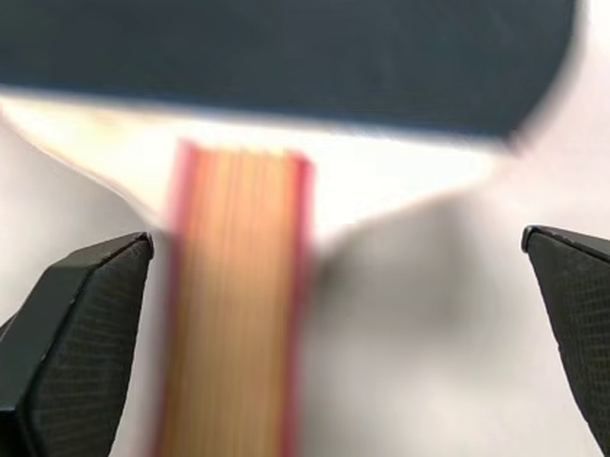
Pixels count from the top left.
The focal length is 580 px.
i need the depth for the surface at (415, 250)
Use cm.
12.4 cm

Checking: how far is the surface at (276, 377) from my camera right now, in cm?
9.4 cm

i need the depth for the handle @ (232, 333)
Use cm.
9.5 cm

Would you say the surface at (450, 102) lies more than 20 cm from where the camera is? Write 1 for yes and 0 for no.
0

What's the distance to the surface at (153, 79) from the camera position, in cm?
11.5 cm

